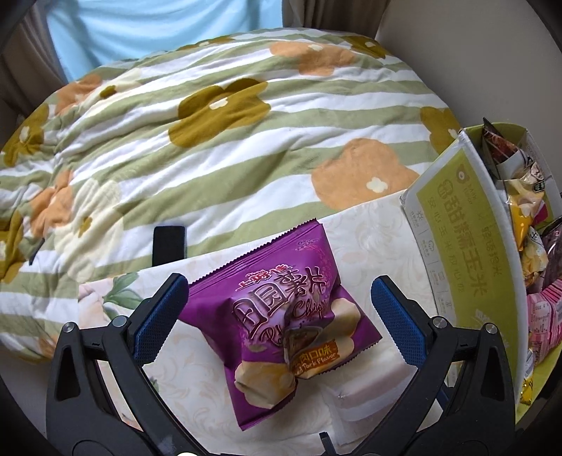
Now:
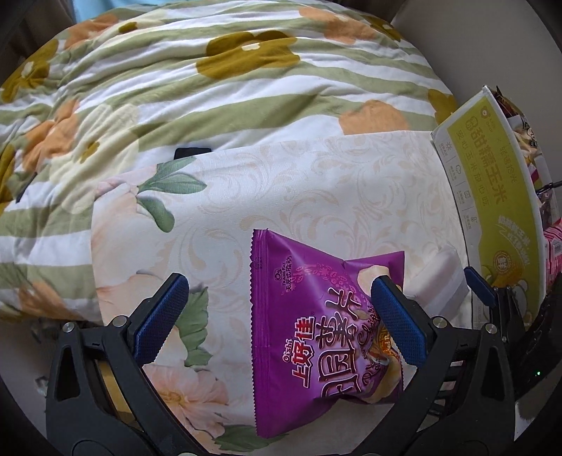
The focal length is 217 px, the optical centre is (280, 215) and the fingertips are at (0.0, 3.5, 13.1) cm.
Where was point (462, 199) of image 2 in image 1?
[436, 280]
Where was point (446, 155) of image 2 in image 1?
[418, 227]
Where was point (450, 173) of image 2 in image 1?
[423, 248]
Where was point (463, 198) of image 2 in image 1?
[437, 279]
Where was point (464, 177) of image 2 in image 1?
[437, 256]
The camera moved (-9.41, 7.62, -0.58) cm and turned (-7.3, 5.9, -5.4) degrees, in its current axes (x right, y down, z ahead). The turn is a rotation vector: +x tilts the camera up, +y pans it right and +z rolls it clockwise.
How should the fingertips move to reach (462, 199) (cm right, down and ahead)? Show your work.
Match in image 1: (436, 280)
Lens distortion: too large to triangulate
Estimated depth ~ 20.0 cm
Right of the camera ~ 22.6 cm
Down from the camera ~ -1.9 cm
From the fingertips = (right, down, depth) - fingertips = (22.6, -1.9, 20.0) - (0.0, 3.5, 13.1) = (22.6, -5.4, 6.9) cm
Would closing now pinch that exact spot? no
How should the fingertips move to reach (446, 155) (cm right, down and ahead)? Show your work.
Match in image 1: (418, 227)
Lens distortion: too large to triangulate
Estimated depth ~ 21.2 cm
Right of the camera ~ 21.4 cm
Down from the camera ~ -7.7 cm
From the fingertips = (right, down, depth) - fingertips = (21.4, -7.7, 21.2) - (0.0, 3.5, 13.1) = (21.4, -11.2, 8.1) cm
Would closing now pinch that exact spot? no
